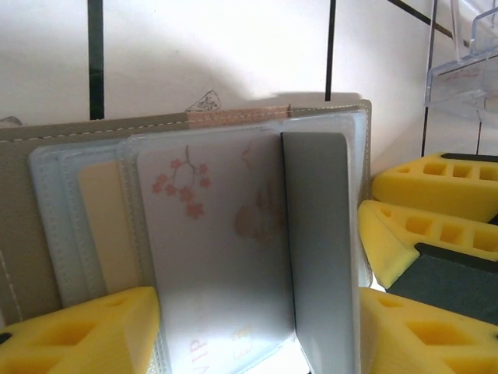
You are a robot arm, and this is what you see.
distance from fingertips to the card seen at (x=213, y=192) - 36 millimeters
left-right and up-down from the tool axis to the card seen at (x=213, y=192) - 13 millimeters to the left; 26 millimeters up
